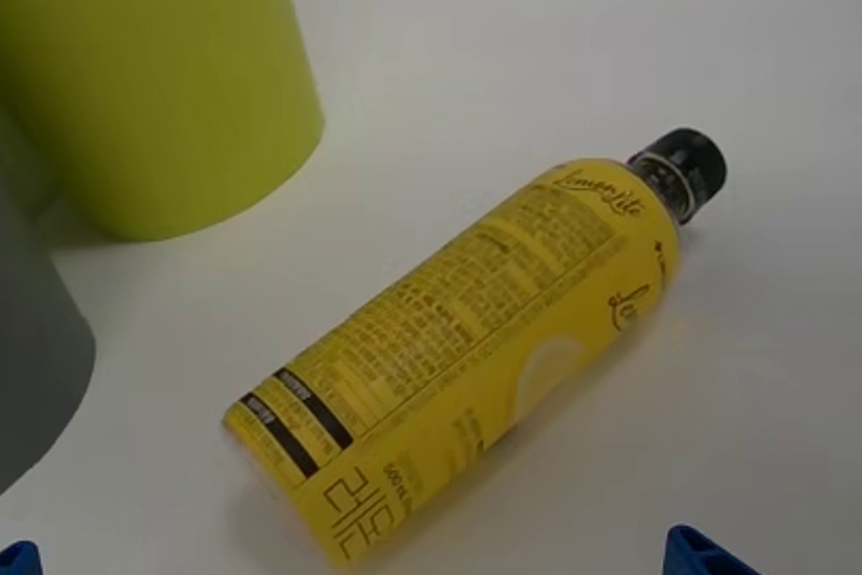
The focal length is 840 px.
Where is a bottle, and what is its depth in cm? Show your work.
Pixel: (471, 360)
Endpoints: (442, 249), (553, 393)
Size in the image = sqrt((553 - 442)**2 + (393 - 249)**2) = 182 px
True size ~ 6.1 cm
Depth = focal length * true size / size in the image = 840 * 6.1 / 182 = 28.2 cm
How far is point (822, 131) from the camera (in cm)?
35.5
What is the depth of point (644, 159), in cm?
31.4
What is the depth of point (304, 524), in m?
0.246
